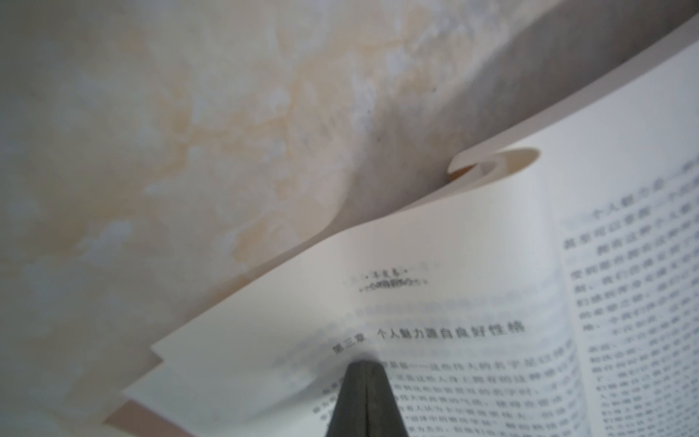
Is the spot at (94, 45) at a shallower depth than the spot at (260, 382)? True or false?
true
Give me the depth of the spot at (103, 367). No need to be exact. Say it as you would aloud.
three inches
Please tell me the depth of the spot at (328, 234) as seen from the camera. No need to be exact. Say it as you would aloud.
three inches
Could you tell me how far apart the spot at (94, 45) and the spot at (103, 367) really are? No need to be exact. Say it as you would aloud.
three inches
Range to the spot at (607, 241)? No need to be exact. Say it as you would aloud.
three inches
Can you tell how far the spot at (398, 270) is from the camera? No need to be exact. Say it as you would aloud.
three inches
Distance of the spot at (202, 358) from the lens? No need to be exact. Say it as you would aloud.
three inches
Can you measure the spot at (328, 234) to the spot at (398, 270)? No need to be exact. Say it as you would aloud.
one inch
